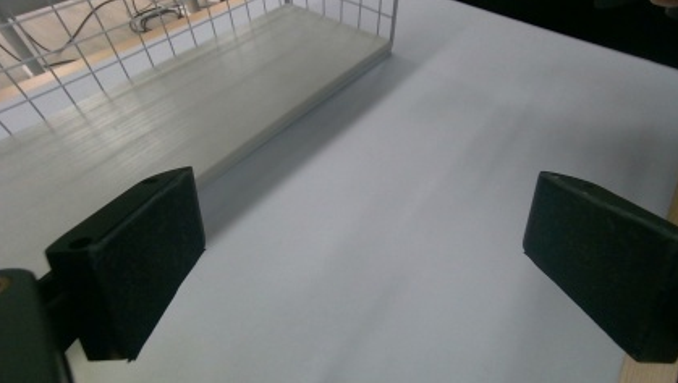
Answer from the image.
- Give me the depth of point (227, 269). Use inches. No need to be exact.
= 9
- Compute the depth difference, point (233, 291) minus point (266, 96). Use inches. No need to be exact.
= -4
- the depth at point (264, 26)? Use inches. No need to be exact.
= 16
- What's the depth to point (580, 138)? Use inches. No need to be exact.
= 12
